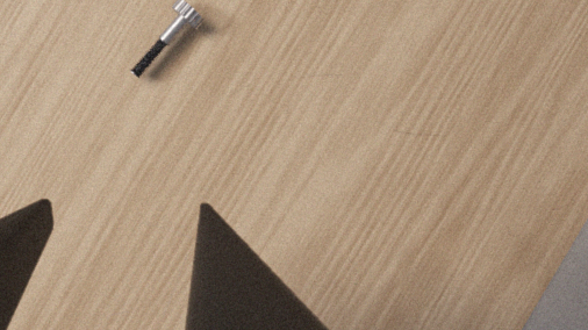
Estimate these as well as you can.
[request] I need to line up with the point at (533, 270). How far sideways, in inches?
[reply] 6.4 in to the right
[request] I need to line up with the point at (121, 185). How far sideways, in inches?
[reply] 1.0 in to the left
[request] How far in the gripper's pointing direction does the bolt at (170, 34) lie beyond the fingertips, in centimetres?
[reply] 11.9 cm
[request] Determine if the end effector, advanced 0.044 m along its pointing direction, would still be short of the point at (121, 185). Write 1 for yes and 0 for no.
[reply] 1
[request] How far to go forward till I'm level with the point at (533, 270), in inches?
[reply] 4.1 in
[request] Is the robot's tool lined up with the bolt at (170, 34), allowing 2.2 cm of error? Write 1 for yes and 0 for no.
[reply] 1
